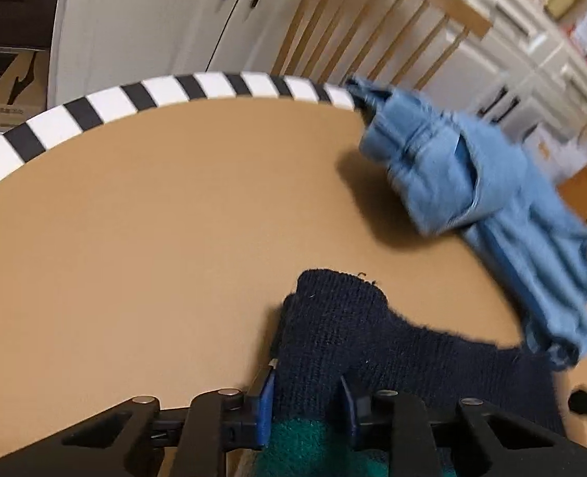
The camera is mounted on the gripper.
Estimate the distance from the camera to the spot at pixel <208, 17>. Report lengths in m. Leave out the unit.
=> 0.835
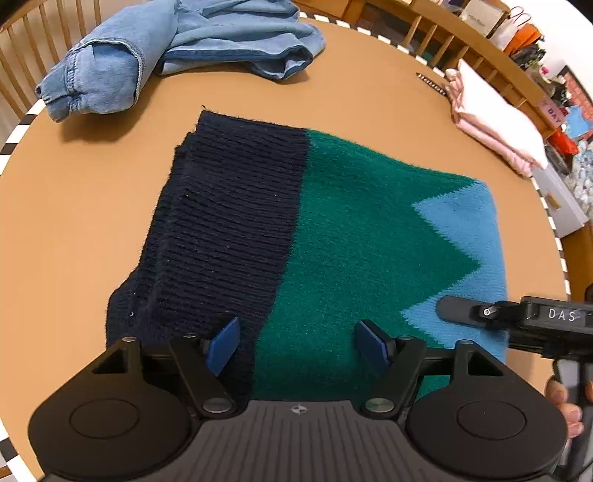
Estimate the distance from the camera to the spot at pixel <406, 359>. Report lengths in m. Leave out the unit.
=> 0.082
